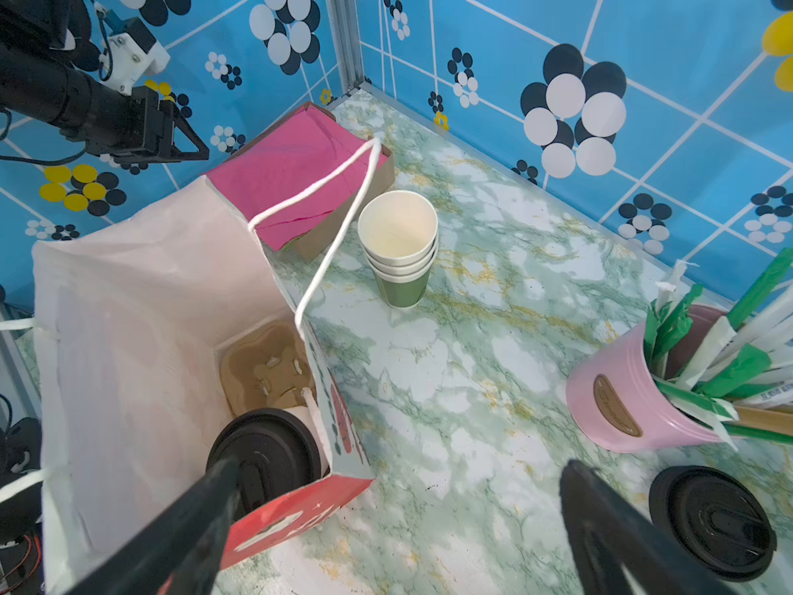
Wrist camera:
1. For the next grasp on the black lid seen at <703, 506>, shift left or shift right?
Easy: right.
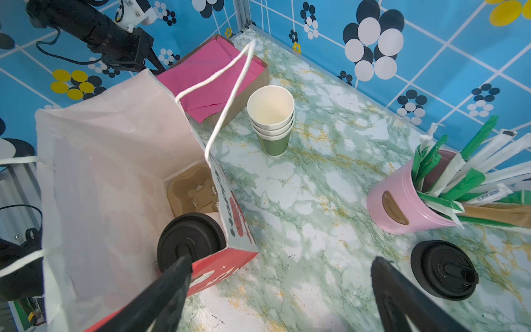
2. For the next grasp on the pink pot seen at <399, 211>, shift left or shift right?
Easy: right.
